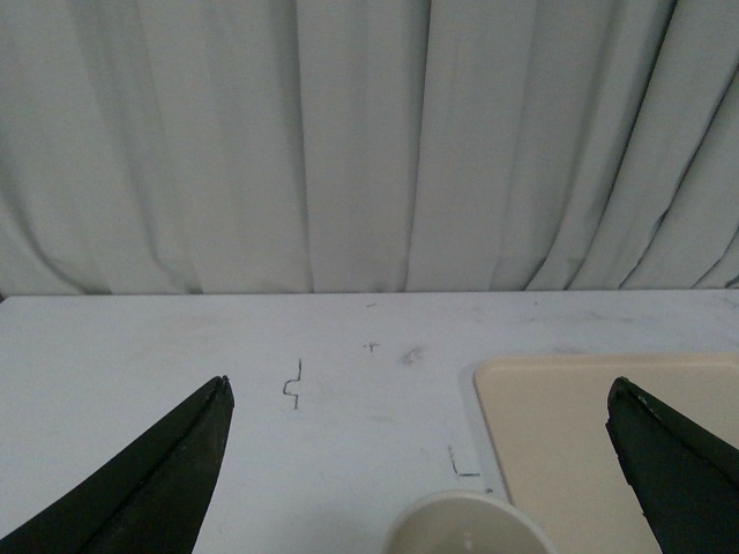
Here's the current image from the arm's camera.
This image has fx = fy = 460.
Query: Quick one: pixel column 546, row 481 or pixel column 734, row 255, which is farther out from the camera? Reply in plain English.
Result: Probably pixel column 734, row 255.
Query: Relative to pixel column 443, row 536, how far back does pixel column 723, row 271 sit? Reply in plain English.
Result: Just about 13.3 inches.
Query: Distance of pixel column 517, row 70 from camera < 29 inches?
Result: Yep
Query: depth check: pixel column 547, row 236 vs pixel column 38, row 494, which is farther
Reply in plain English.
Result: Pixel column 547, row 236 is more distant.
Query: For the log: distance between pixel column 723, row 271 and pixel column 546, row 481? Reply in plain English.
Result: They're about 17.4 inches apart.
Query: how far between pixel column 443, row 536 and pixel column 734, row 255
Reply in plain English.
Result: My estimate is 22.3 inches.
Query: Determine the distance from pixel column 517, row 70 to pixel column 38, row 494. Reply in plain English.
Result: Best guess: 21.8 inches.
